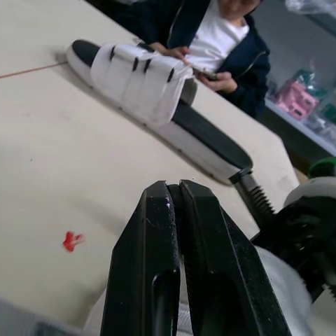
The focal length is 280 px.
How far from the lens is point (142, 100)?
1.004 ft

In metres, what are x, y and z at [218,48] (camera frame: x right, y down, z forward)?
(0.194, -0.465, 1.084)

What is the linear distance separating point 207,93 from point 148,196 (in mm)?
592

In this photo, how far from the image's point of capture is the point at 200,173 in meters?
0.317

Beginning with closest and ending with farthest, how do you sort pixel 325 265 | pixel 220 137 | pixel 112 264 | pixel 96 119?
pixel 112 264
pixel 325 265
pixel 96 119
pixel 220 137

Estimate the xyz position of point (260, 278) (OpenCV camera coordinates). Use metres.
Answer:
(0.020, 0.025, 0.063)

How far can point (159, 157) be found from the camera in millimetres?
292

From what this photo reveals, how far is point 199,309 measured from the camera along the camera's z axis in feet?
0.207

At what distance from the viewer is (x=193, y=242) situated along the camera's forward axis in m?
0.068

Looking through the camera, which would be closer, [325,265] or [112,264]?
[112,264]

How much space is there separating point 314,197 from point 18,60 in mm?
301

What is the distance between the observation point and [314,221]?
0.495 feet

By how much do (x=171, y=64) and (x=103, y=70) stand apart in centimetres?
7.5

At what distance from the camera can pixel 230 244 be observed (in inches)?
2.61

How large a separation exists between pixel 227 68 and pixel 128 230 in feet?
3.684

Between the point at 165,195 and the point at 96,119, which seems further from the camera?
the point at 96,119

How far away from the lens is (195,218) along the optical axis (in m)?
0.072
